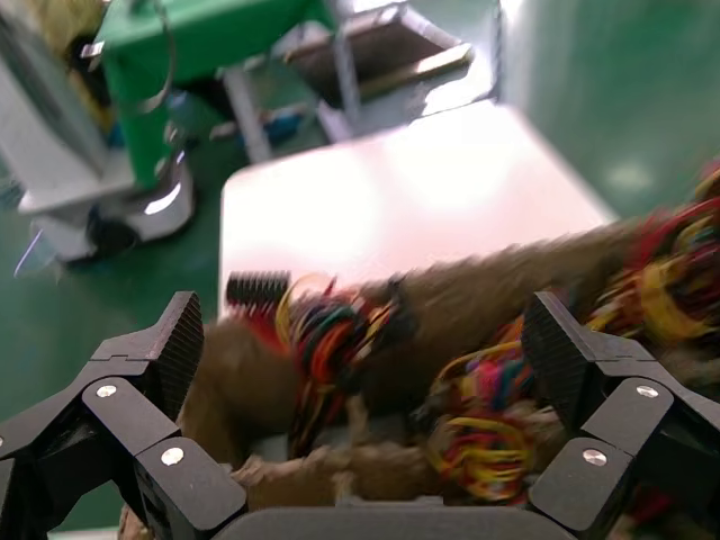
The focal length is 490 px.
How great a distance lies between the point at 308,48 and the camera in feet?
6.390

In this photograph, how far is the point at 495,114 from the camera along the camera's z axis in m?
0.998

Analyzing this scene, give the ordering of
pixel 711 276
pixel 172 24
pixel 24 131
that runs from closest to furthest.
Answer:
pixel 711 276 → pixel 172 24 → pixel 24 131

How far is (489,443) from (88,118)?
206.9 cm

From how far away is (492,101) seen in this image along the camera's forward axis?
1.515 metres

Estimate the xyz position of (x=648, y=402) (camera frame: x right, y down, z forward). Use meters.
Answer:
(0.056, 0.026, 0.098)

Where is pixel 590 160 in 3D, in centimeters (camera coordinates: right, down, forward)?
(81.5, -39.0, 179.8)

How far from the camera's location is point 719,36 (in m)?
2.228

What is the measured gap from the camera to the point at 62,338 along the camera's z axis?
5.690 feet

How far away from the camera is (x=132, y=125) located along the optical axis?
1.251 meters

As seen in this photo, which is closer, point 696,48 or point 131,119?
point 131,119

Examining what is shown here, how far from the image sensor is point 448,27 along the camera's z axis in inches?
110.31

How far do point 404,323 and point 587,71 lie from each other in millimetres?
2354

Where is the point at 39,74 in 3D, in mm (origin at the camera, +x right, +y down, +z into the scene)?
(-1087, -663, 1593)

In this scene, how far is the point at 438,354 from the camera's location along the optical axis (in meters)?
0.341

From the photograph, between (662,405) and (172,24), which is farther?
(172,24)

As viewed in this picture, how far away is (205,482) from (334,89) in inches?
66.29

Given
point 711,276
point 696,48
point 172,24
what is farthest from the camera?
point 696,48

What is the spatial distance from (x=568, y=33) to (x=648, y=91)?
68.4cm

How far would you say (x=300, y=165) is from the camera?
39.04 inches

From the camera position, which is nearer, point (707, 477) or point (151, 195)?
point (707, 477)

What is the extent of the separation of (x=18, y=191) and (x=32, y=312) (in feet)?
3.593

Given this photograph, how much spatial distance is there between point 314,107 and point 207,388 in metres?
2.471
